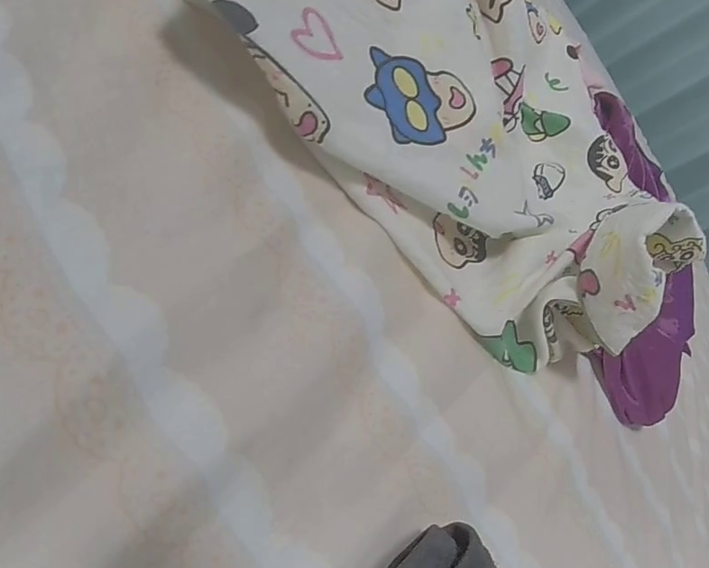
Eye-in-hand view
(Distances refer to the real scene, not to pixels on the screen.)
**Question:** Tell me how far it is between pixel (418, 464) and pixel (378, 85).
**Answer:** About 6 in, straight-line.

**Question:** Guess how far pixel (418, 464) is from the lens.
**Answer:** Approximately 6 in.

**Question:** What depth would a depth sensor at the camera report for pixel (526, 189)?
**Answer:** 9 in, roughly.

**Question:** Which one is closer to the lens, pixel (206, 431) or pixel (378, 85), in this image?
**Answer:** Closer: pixel (206, 431)

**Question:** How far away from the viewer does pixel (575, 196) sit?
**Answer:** I'd say 11 in.

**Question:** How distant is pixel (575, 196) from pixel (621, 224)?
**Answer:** They're about 3 in apart.

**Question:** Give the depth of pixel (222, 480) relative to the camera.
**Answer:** Depth: 5 in.

